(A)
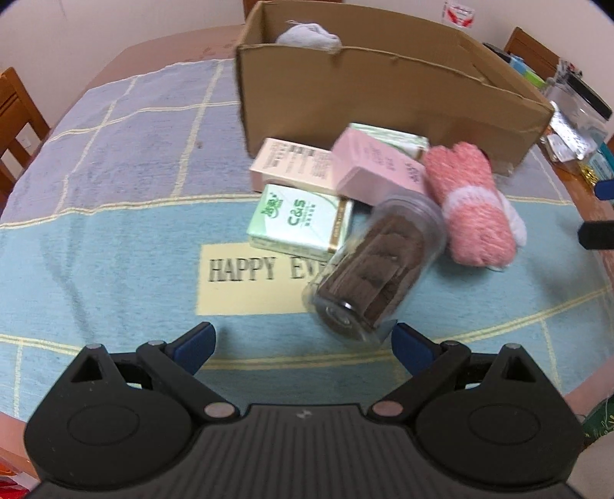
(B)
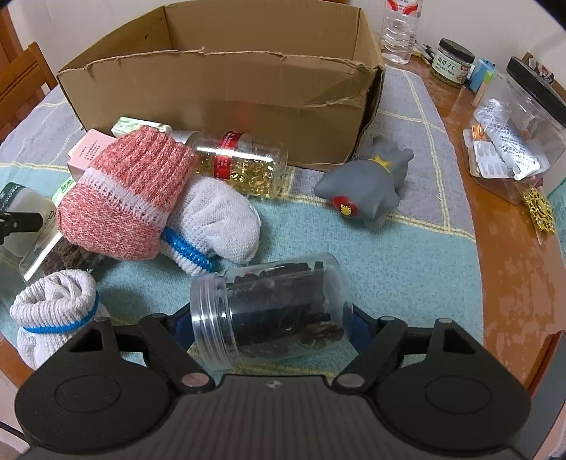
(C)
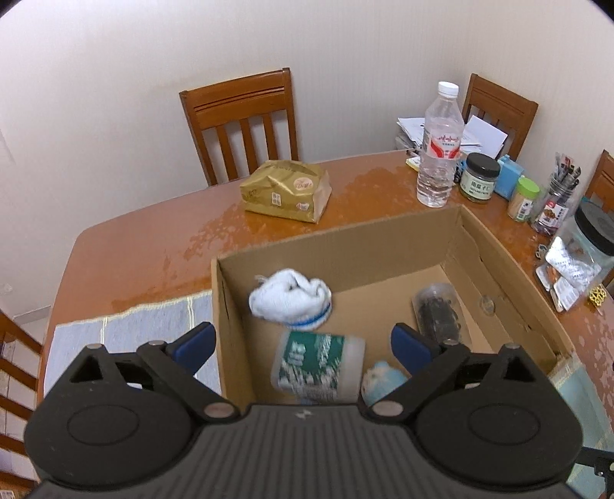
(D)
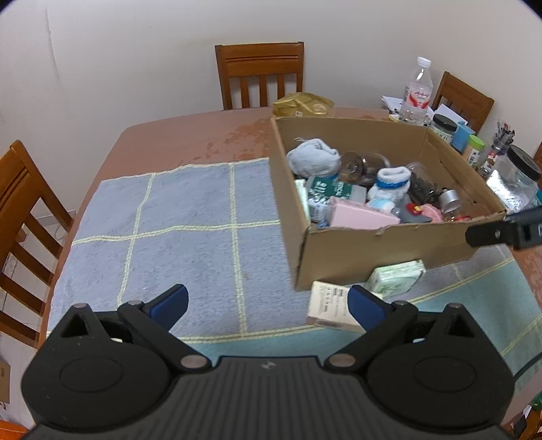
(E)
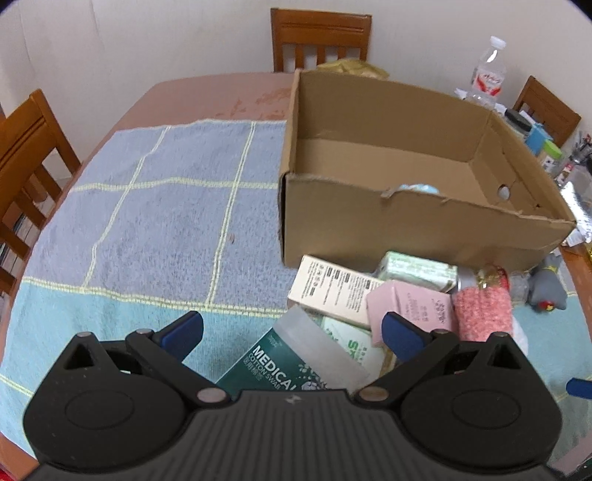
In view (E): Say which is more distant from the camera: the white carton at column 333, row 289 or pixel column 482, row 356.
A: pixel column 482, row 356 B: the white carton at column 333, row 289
B: the white carton at column 333, row 289

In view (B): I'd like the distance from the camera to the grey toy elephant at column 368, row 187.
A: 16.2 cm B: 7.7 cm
A: 16.2 cm

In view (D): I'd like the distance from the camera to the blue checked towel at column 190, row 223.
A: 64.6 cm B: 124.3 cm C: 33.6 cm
C: 33.6 cm

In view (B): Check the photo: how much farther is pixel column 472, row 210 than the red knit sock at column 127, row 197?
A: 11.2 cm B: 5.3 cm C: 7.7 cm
C: 7.7 cm

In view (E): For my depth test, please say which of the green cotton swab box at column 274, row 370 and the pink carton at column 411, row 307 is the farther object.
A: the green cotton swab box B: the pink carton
B: the pink carton

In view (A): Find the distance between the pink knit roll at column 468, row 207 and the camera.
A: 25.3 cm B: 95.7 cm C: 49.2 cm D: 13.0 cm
D: 13.0 cm

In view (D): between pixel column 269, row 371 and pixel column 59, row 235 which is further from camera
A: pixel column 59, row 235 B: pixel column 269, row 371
A: pixel column 59, row 235

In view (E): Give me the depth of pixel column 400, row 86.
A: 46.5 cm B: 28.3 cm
B: 28.3 cm

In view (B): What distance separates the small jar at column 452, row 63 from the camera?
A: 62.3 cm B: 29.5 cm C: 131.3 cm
B: 29.5 cm

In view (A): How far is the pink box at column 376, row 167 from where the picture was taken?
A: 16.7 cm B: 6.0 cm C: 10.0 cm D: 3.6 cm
A: 16.7 cm

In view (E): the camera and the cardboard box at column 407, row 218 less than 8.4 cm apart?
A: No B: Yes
A: No

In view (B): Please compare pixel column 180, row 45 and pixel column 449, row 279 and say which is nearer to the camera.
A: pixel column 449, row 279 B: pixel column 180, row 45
A: pixel column 449, row 279

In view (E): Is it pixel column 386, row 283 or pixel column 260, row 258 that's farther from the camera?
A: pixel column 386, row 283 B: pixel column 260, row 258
B: pixel column 260, row 258

